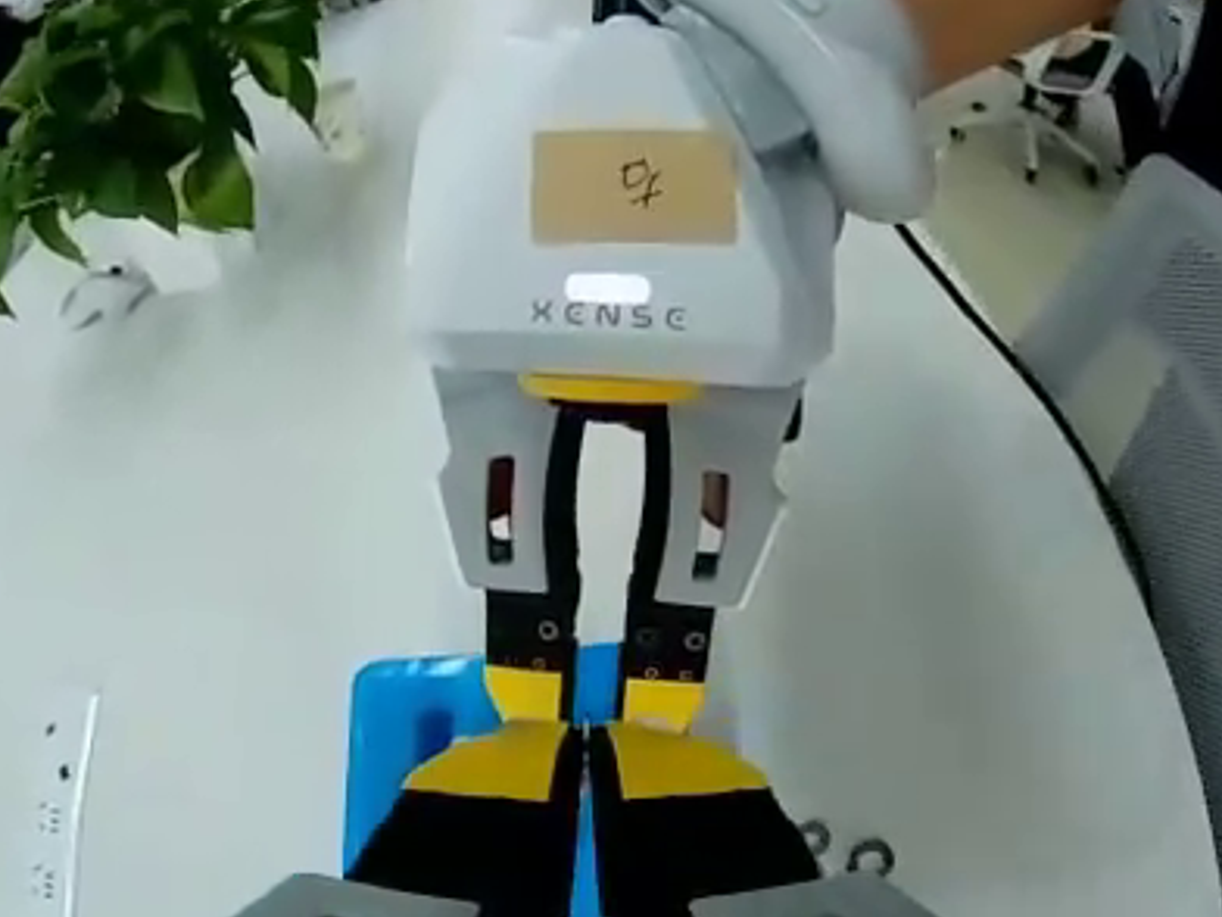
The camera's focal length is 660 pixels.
The direction from the blue container @ (413, 703) to the tan sticker @ (618, 182) in the image: down or up? Answer: up
quick depth q: does the tan sticker @ (618, 182) need to go farther from the cam or closer to the cam to get to the leafy plant @ (113, 120)? Answer: farther
To place the tan sticker @ (618, 182) at the blue container @ (413, 703), which direction across the image would it travel, left or right? Answer: left
With the leafy plant @ (113, 120) as the fixed target, is the blue container @ (413, 703) moved down or up in the image? Answer: up
which way does the leafy plant @ (113, 120) need to move to get to the blue container @ (413, 703)? left or right? Answer: right
Suppose the leafy plant @ (113, 120) doesn't move. Would the blue container @ (413, 703) have to travel farther from the camera or closer to the camera to reach it? Answer: farther
